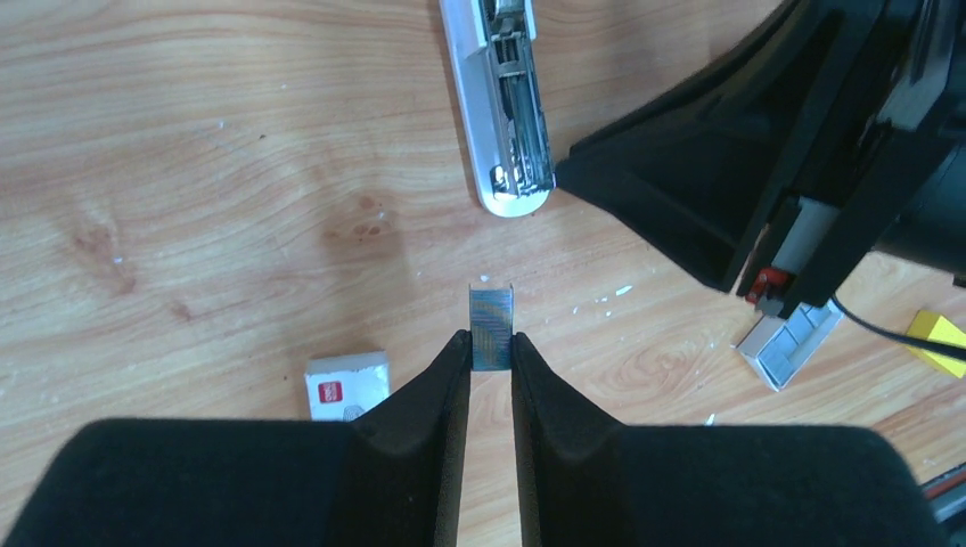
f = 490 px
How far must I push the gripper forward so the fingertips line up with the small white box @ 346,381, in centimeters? 0.7
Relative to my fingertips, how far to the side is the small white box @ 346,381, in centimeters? 5.4 to the left
